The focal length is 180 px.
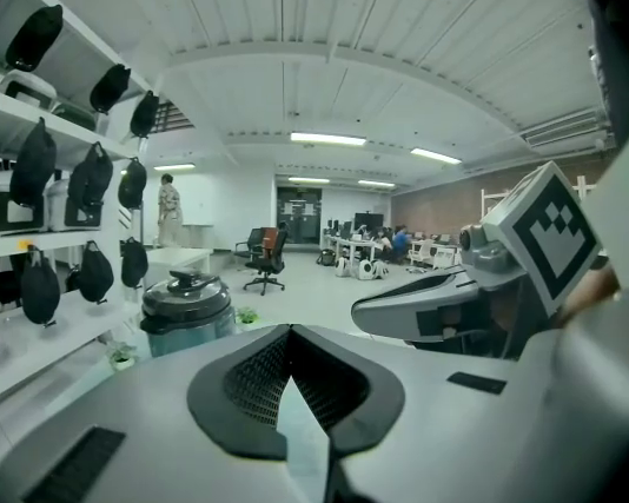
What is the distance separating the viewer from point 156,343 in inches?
12.44

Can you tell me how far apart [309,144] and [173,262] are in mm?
2889

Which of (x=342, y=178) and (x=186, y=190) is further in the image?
(x=342, y=178)

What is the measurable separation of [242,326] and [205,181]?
469.4cm

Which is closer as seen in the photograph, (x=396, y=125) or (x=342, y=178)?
(x=396, y=125)

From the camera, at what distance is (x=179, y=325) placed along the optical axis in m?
0.322

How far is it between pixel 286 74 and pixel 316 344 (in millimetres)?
2600

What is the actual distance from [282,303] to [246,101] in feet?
9.936

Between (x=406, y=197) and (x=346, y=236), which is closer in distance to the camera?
(x=346, y=236)

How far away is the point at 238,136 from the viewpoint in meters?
2.966

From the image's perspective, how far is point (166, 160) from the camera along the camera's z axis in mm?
3402

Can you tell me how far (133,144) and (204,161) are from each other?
4.211m

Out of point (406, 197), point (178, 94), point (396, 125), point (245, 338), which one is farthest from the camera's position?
point (406, 197)

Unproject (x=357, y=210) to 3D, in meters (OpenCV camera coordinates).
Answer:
(1.307, -1.221, 5.256)

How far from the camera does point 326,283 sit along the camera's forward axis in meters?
3.434

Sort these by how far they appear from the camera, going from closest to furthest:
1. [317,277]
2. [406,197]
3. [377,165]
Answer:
[317,277], [377,165], [406,197]

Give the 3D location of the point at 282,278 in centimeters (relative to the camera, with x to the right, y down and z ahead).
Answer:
(-64.8, 55.8, 355.6)

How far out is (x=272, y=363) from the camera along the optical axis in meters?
0.086

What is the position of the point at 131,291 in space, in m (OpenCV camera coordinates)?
(-1.008, 0.254, 0.684)

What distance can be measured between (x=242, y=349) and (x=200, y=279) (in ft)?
1.596

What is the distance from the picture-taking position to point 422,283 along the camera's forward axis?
16.8 cm

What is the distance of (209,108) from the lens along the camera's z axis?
6.487 ft

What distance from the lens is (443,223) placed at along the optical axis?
438.2cm
